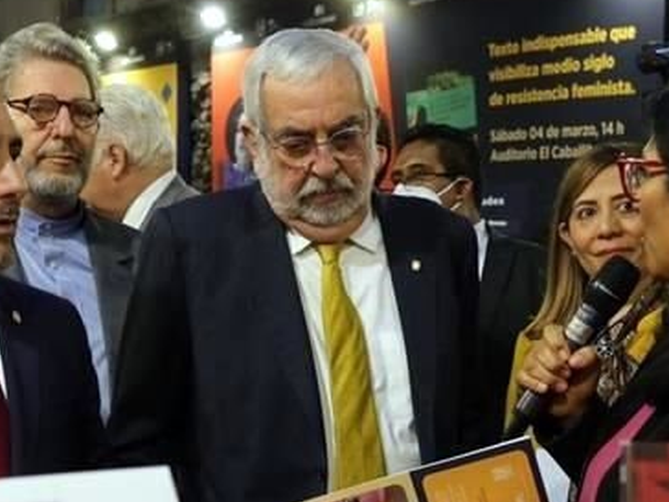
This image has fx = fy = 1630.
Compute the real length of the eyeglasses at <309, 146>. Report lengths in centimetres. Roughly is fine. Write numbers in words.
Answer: Eleven centimetres.
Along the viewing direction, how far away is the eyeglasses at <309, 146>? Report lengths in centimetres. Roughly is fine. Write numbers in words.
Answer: One hundred eighty-seven centimetres.
